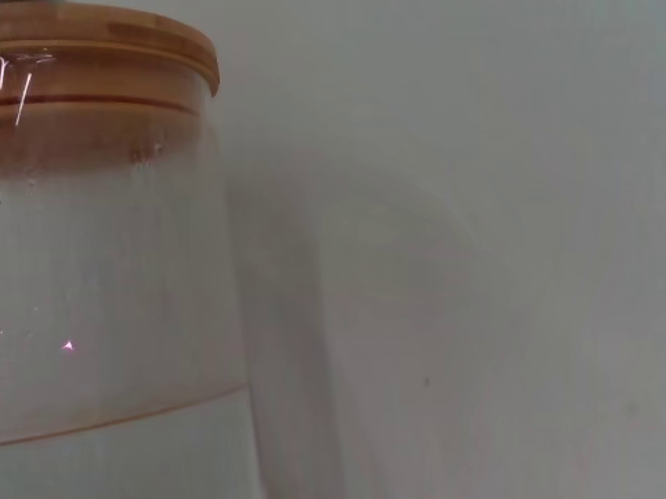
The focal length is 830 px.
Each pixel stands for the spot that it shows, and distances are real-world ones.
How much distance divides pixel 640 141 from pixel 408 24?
0.12 m

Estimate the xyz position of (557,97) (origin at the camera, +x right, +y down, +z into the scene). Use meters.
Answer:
(0.105, -0.071, 0.388)

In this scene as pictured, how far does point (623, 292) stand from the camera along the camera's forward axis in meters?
0.38

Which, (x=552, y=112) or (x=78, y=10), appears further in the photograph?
(x=552, y=112)

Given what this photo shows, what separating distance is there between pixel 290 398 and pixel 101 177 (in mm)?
182

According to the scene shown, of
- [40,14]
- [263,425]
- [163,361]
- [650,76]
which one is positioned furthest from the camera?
[263,425]

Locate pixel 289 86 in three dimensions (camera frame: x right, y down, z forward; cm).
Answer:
(-2.3, -8.5, 43.3)

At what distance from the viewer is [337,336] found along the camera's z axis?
1.397 feet

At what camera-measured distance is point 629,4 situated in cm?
37.7

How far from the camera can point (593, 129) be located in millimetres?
382

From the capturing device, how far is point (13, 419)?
28.7 cm

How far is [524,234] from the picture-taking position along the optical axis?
1.290 feet

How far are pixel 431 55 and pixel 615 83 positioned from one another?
8.8 cm

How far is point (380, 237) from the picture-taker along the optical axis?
41.7 centimetres

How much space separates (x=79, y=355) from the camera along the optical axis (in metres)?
0.29

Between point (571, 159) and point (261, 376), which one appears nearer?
point (571, 159)

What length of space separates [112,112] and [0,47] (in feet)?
0.13

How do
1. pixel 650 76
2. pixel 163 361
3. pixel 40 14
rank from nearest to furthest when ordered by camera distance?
pixel 40 14
pixel 163 361
pixel 650 76

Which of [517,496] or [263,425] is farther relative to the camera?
[263,425]

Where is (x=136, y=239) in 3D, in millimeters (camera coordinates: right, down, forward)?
(-70, -4, 303)

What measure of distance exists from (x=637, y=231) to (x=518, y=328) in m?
0.07

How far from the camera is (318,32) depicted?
427 mm
